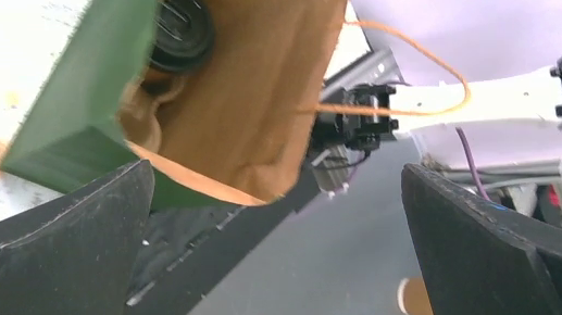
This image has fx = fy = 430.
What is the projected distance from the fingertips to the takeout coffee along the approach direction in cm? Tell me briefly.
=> Estimated 22.6 cm.
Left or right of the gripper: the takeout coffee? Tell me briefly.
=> Easy: left.
